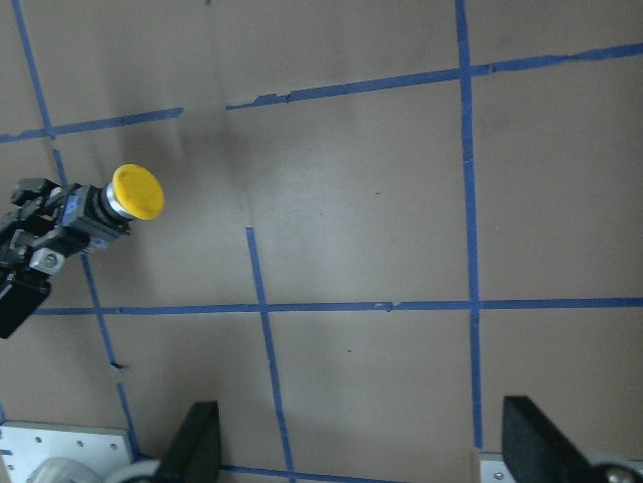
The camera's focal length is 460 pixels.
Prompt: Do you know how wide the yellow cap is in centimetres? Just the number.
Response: 4.4

